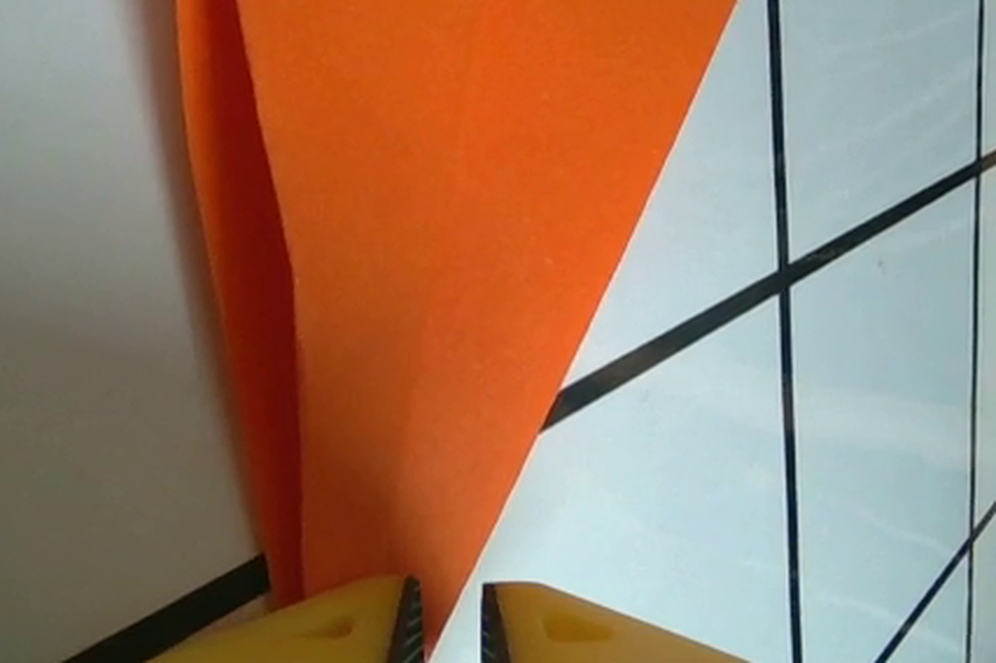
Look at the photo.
- depth of the paper seen at [465, 73]
(in centimeters)
= 9.6
- In the robot's wrist image, does the tool tip move up or down to aim at the paper seen at [465, 73]?
= up
